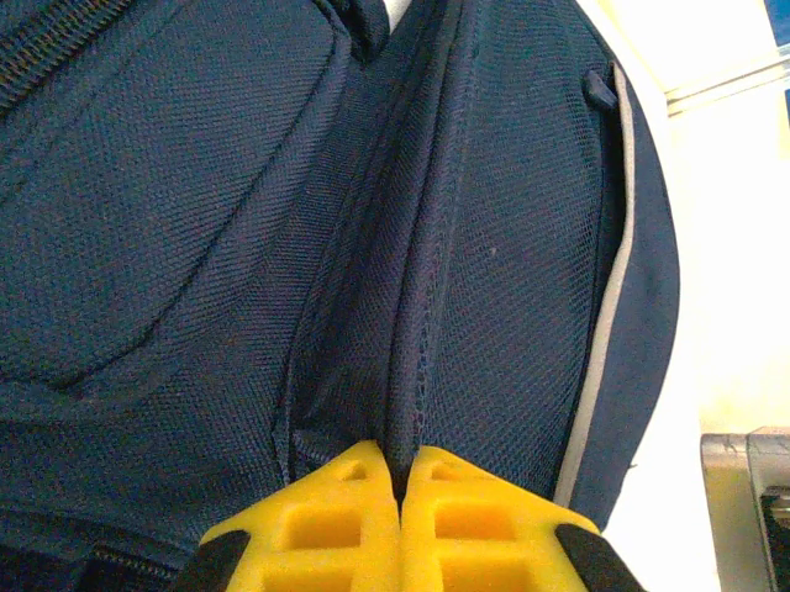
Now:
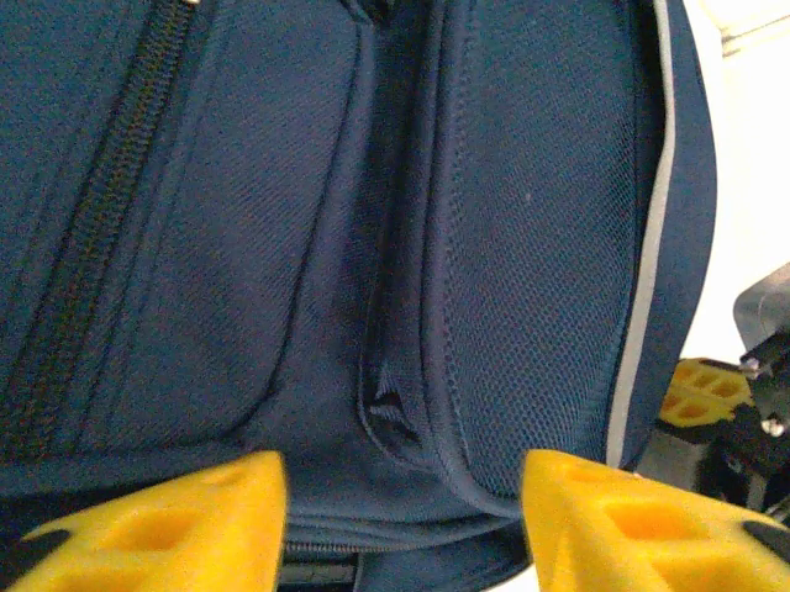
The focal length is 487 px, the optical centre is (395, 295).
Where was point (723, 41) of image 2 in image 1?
[668, 103]
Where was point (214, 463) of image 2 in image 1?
on the gripper
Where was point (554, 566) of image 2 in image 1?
on the gripper
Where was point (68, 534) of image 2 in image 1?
on the gripper
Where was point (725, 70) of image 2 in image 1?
[671, 132]
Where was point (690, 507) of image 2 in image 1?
on the gripper
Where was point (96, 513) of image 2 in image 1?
on the gripper
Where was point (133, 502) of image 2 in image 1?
on the gripper
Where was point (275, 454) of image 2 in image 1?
on the gripper
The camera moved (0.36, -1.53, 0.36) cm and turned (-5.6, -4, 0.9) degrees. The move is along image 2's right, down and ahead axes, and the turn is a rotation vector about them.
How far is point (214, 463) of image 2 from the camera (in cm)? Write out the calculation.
Match in image 1: it moves with the camera, so can't triangulate
Depth ~ 8.7 cm
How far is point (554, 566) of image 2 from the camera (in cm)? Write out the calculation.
Match in image 1: it moves with the camera, so can't triangulate
Depth ~ 7.6 cm
